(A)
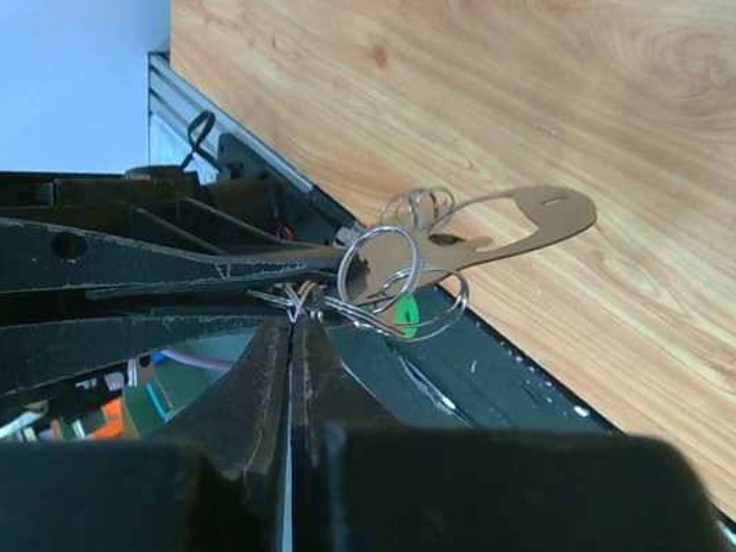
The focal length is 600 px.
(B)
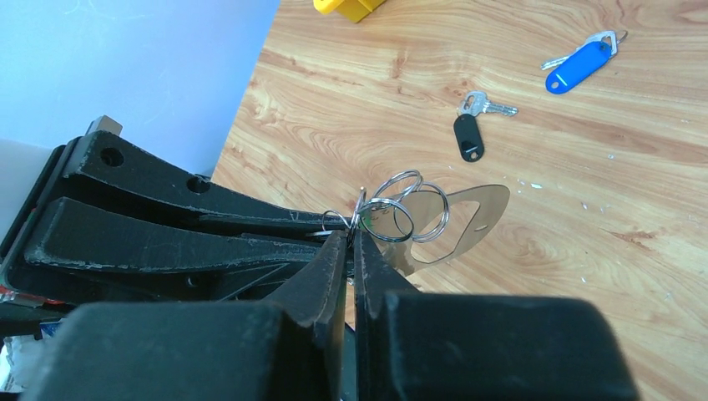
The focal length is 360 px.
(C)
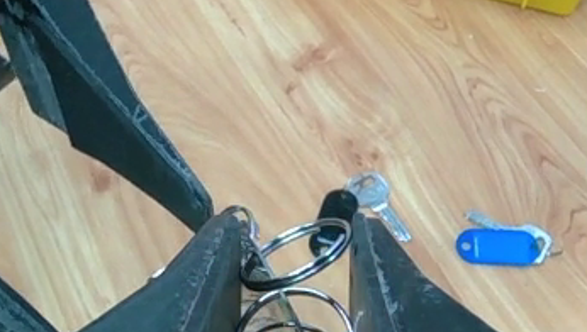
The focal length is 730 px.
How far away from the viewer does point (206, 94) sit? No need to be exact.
0.51 meters.
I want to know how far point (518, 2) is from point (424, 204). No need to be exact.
Around 0.19 meters, point to point.
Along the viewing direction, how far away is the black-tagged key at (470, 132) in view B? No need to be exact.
Looks like 0.33 meters.
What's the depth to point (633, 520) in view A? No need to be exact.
The camera is 0.03 meters from point (633, 520) in view A.
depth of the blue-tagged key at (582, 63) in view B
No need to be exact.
It's roughly 0.28 meters from the lens.
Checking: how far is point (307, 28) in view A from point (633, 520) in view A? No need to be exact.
Straight line: 0.45 meters.
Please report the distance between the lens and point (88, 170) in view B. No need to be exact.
It's 0.12 meters away.
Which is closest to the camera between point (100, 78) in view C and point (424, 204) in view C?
I'd say point (100, 78) in view C.
